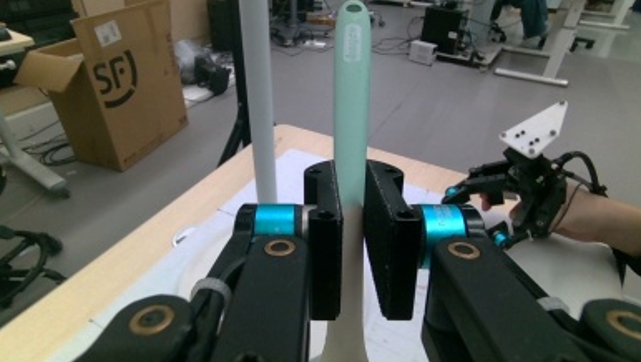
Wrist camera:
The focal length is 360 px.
Distance of the hanging stand near (256, 82) from the lens (cm)? Round it. Just the number.
26
How much larger is the depth of the point at (108, 63) than that of the point at (527, 211) (cm)? Round it. Just the number.
103
Report the point-to-point distance between the hanging stand near (256, 82) and the point at (45, 97). I need it in cm. Round it. Just the number.
258
How long would a straight line from the point at (434, 24) to the point at (527, 211) be (cm)? Round it. Just the number.
287
Depth ordering question: the point at (279, 151) in front of the point at (548, 82) relative to the camera?
yes
I'd like the distance from the camera to the point at (193, 25). I need it in cm. Round it. Just the number.
300
Depth estimate for the point at (434, 24), please. I need it in cm. Round it. Just the number.
287
depth of the point at (45, 97)
I need it in cm. Round it. Just the number.
218
